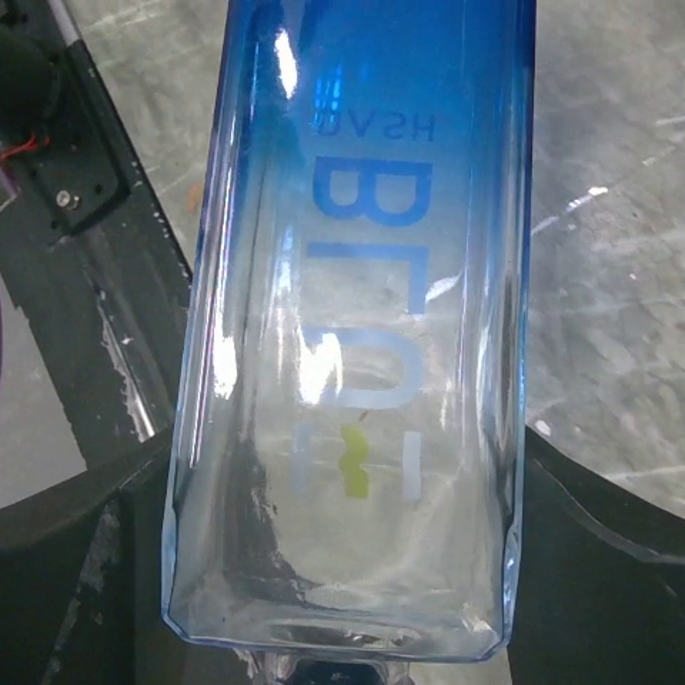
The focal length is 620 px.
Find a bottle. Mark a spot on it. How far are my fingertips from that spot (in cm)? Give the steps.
Where the fingertips would meet: pixel (352, 417), depth ≈ 14.9 cm
Bottle: pixel (341, 514), depth ≈ 10.4 cm
Forward = object depth - fingertip depth = 10.4 - 14.9 = -4.5 cm
Right of the fingertips ≈ 0.0 cm
Down from the fingertips ≈ 1.1 cm
Straight-line distance = √(forward² + right² + down²) = √((-4.5)² + 0.0² + 1.1²) = 4.6 cm
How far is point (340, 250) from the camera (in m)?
0.11
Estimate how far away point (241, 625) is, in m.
0.10
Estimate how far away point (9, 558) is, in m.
0.06
